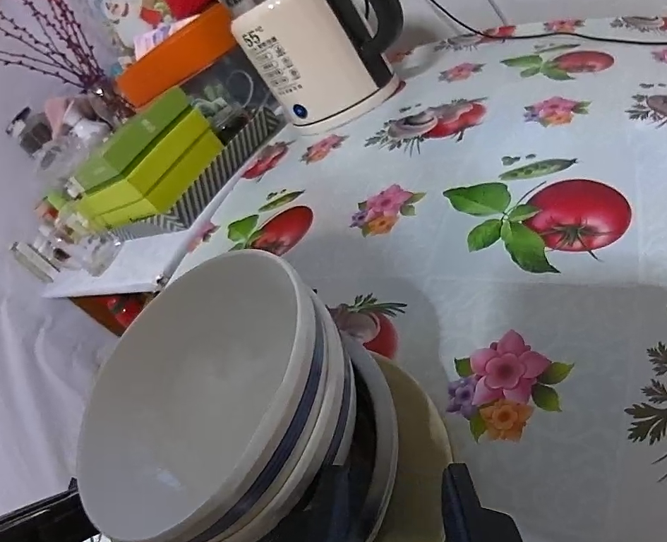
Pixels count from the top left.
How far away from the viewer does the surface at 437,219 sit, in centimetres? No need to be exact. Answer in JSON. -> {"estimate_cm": 29}
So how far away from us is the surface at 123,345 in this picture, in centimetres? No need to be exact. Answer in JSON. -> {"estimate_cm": 17}
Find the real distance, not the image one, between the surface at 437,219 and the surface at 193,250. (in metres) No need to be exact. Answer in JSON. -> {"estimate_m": 0.29}
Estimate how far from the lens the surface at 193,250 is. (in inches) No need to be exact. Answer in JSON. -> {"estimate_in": 18}
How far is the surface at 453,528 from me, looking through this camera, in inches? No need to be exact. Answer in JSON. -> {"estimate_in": 3}
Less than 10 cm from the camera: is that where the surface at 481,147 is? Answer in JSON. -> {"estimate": false}
